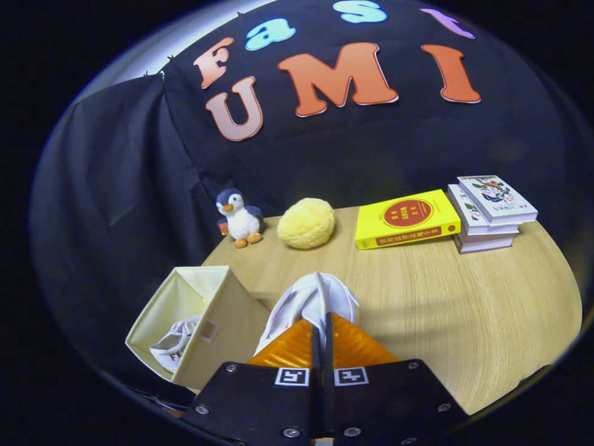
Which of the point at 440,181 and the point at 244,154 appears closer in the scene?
the point at 440,181

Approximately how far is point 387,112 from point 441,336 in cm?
68.8

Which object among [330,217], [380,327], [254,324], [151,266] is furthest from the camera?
[151,266]

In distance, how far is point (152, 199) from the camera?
0.859m

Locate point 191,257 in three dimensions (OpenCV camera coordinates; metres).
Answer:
(-0.616, 0.221, 1.049)

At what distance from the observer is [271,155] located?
795mm

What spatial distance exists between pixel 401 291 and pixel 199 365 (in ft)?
1.258

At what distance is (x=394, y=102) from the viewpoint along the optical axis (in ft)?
1.555

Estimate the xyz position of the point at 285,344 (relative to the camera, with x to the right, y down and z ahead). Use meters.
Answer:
(-0.009, 0.077, 0.094)

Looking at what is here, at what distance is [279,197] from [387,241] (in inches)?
23.11

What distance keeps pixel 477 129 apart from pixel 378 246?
561 millimetres

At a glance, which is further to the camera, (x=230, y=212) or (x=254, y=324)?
(x=230, y=212)

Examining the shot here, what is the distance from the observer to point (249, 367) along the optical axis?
66mm

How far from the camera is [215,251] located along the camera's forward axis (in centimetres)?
76.0

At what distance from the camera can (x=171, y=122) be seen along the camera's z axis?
2.800ft

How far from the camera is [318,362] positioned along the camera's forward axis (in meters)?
0.077

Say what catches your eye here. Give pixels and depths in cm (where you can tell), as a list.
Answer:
- white shoe (315, 300)
- yellow book (406, 218): 44.6 cm
- plush penguin (239, 217): 69.1 cm
- yellow sponge-like ball (305, 224): 53.5 cm
- open storage box (228, 309): 30.0 cm

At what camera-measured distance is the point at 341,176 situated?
0.727 m
